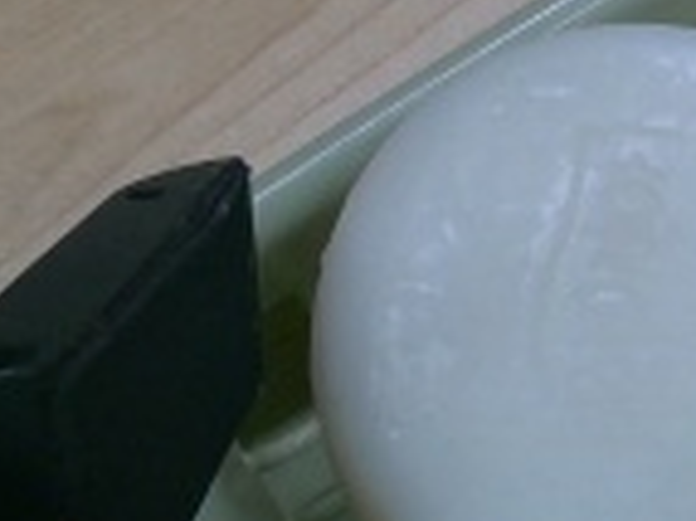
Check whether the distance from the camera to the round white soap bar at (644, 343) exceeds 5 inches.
No
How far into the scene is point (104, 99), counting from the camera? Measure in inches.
6.6 inches
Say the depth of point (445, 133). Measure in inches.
4.1 inches
